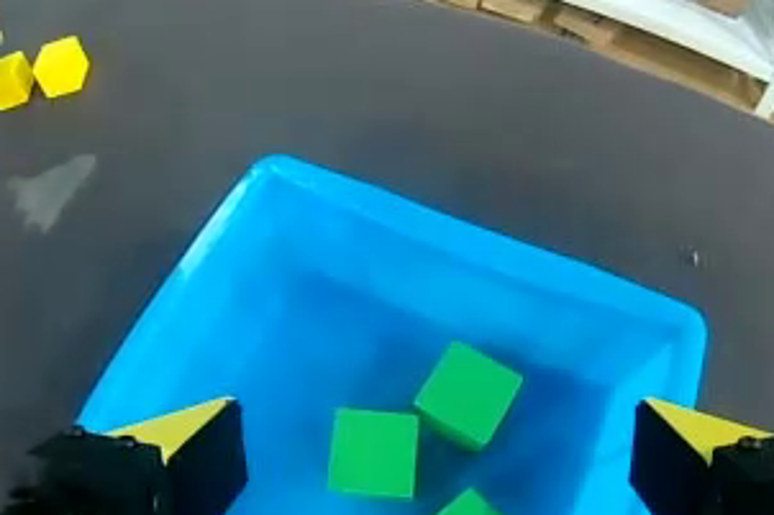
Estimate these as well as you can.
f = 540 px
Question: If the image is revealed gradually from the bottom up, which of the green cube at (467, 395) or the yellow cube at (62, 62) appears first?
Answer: the green cube

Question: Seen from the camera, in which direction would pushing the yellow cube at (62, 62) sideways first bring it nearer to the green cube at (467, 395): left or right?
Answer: right

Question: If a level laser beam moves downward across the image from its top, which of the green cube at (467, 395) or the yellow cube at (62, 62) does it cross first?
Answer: the yellow cube

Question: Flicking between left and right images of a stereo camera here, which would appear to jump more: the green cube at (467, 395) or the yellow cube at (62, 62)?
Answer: the green cube

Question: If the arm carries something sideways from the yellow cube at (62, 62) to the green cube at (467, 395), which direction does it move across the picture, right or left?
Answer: right

